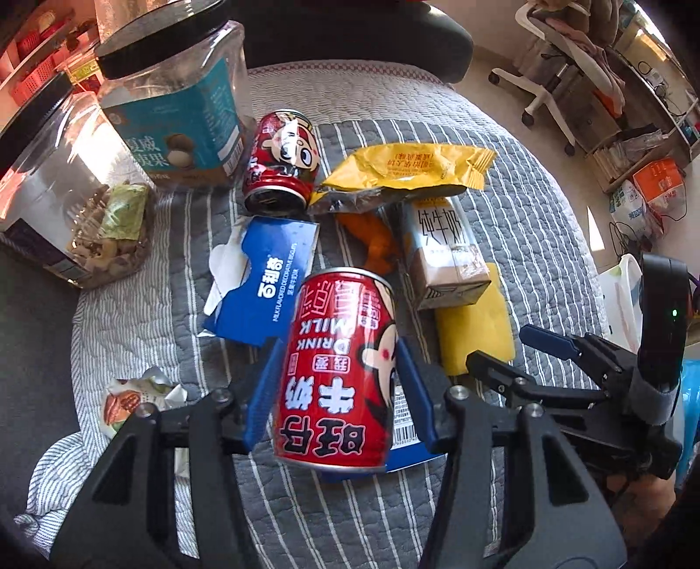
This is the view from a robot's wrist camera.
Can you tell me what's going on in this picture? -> A black gripper is around a drink can above a striped grey quilt scattered with snack packets, cartons and plastic jars, with a room and a desk chair in the background.
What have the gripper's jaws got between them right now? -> A red drink can
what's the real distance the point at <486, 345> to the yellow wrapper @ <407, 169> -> 146 mm
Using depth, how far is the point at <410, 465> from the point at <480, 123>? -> 408 mm
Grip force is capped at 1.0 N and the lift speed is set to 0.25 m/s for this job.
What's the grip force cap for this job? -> 1.0 N
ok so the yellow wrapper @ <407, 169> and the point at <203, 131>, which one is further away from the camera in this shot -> the yellow wrapper @ <407, 169>
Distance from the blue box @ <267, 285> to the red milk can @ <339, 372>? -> 87 mm
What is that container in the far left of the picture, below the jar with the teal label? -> It is a clear plastic jar with a black lid and some food and a green packet inside.
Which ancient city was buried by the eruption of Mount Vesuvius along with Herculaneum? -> Pompeii
